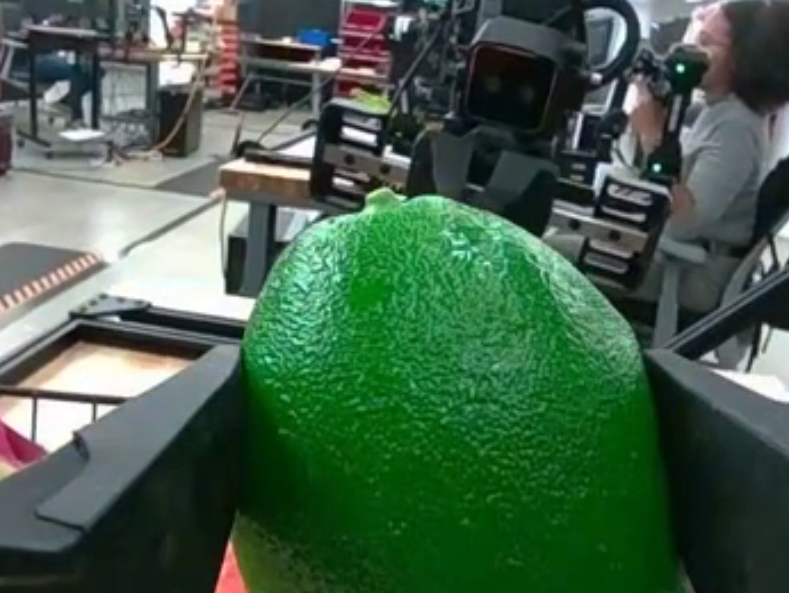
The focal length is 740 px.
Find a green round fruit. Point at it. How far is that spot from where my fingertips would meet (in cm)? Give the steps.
Where the fingertips would meet: at (458, 386), depth ≈ 11.0 cm
Green round fruit: at (454, 537), depth ≈ 8.2 cm
Forward = object depth − fingertip depth = 8.2 − 11.0 = -2.8 cm
Right of the fingertips ≈ -0.3 cm
Down from the fingertips ≈ 1.2 cm
Straight-line distance = √(forward² + right² + down²) = √((-2.8)² + (-0.3)² + 1.2²) = 3.1 cm
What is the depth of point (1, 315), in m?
2.725
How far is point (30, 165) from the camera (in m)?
4.952
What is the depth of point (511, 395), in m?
0.086
